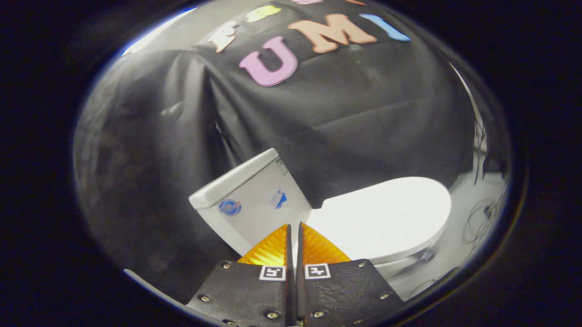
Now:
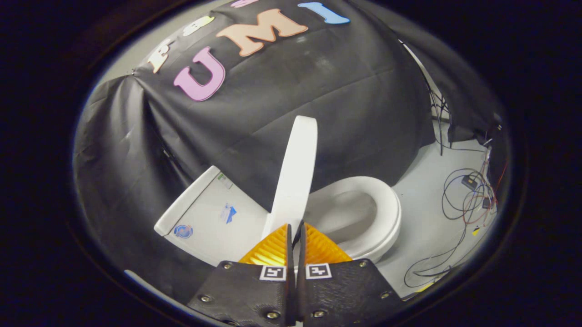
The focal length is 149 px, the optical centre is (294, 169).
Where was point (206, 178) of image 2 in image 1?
[265, 158]
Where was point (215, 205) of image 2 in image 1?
[269, 187]
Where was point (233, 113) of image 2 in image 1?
[299, 104]
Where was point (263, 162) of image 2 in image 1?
[317, 158]
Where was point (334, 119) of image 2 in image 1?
[394, 130]
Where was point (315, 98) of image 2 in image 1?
[381, 106]
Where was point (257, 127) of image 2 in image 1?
[320, 123]
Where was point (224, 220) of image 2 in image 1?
[274, 205]
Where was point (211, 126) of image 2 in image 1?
[272, 113]
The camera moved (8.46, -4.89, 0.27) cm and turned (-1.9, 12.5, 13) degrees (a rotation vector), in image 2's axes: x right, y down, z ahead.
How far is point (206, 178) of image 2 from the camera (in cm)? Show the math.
In image 1: (265, 158)
Lens distortion: too large to triangulate
Depth by eye ~ 38.2 cm
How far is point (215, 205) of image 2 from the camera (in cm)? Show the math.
In image 1: (269, 187)
Lens distortion: too large to triangulate
Depth by eye ~ 36.2 cm
